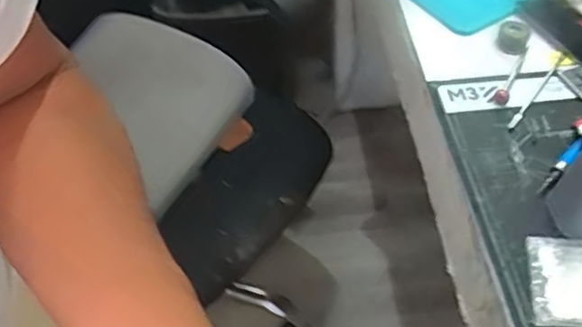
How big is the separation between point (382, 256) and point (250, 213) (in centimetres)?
58.2

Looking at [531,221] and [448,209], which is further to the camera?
[448,209]

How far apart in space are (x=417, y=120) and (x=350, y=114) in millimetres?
915

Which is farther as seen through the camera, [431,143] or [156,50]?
[156,50]

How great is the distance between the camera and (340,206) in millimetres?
1635

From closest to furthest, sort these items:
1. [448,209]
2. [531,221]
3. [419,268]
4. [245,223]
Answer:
[531,221] < [448,209] < [245,223] < [419,268]

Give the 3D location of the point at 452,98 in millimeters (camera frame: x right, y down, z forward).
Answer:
(183, -75, 690)

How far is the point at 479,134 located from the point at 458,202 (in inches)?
3.07

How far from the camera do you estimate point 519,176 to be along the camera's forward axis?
622 millimetres

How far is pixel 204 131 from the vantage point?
3.312 feet

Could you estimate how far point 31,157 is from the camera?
359 millimetres

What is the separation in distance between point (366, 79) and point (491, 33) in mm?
715

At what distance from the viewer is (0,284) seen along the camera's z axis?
1.653 feet

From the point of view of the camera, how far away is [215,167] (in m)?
0.989

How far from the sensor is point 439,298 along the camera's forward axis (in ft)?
4.442

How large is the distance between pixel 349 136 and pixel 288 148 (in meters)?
0.696

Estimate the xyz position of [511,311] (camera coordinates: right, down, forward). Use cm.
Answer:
(19.1, 12.8, 52.7)

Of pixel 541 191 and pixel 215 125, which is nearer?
pixel 541 191

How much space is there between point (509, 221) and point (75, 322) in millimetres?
410

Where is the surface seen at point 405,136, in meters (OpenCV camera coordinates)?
(0.296, -0.069, 1.585)

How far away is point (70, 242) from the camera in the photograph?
332 millimetres

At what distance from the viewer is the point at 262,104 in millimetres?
1068

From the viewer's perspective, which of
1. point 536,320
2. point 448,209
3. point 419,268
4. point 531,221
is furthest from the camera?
point 419,268
